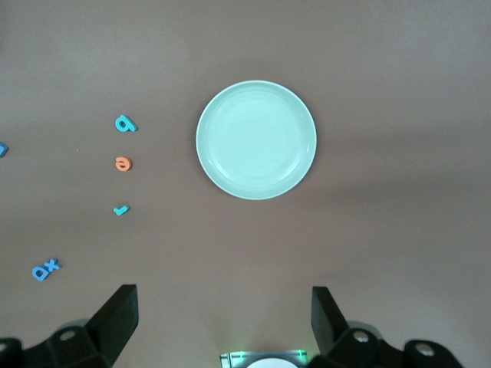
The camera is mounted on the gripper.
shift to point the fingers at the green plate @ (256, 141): 3.0 cm to the right; 9.4 cm up.
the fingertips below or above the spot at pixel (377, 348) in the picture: Above.
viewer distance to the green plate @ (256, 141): 51.0 cm.
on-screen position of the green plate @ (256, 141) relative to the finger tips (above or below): Above.
